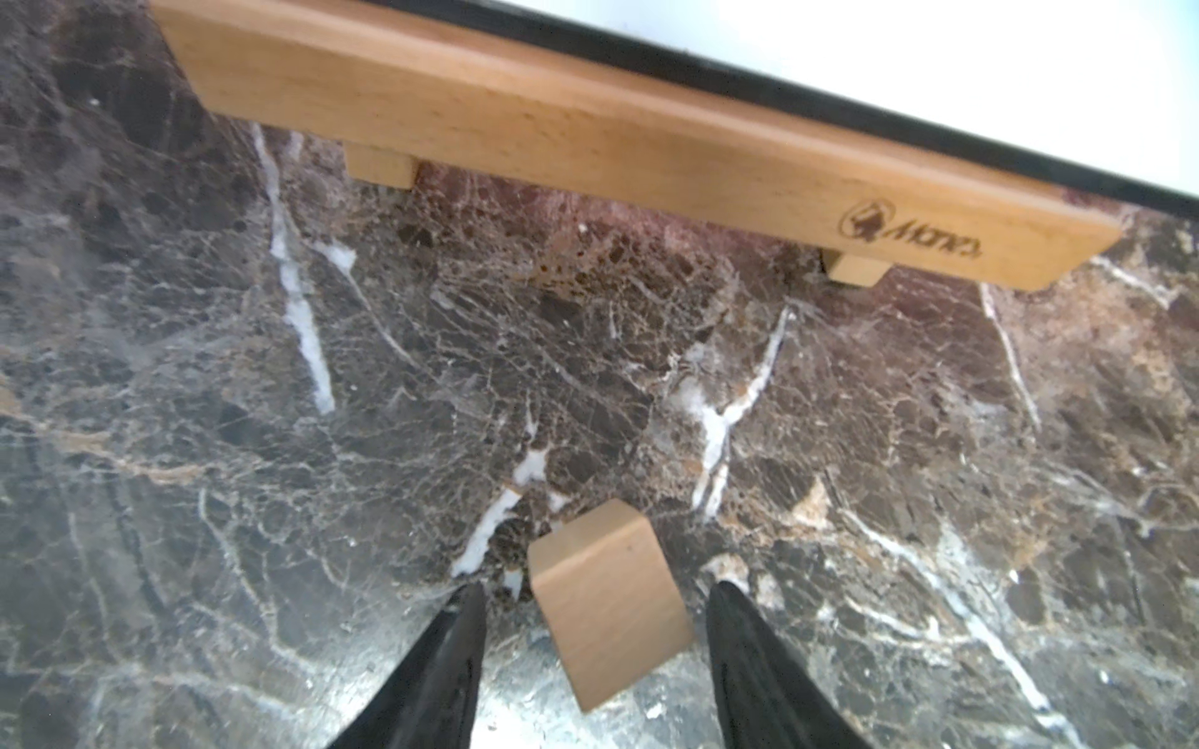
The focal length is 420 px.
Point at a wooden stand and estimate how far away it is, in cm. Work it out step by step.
Position in the image: (583, 143)
Edge pixels: (166, 41), (1070, 270)
Size in the image = √((1070 − 166)² + (270 − 41)²) = 933 px
Physical size ≈ 18.9 cm
Distance from the camera = focal length × physical size / size in the image = 420 × 18.9 / 933 = 8.5 cm
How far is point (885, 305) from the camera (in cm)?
15.1
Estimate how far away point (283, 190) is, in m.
0.121
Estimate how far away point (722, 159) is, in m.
0.082
